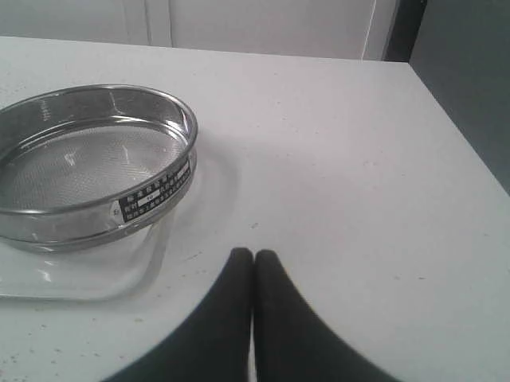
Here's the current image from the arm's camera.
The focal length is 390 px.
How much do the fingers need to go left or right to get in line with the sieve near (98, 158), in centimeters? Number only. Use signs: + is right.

-16

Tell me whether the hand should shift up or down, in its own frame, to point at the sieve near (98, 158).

down

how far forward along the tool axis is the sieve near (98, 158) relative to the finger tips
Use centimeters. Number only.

29

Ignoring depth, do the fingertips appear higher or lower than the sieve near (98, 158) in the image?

lower

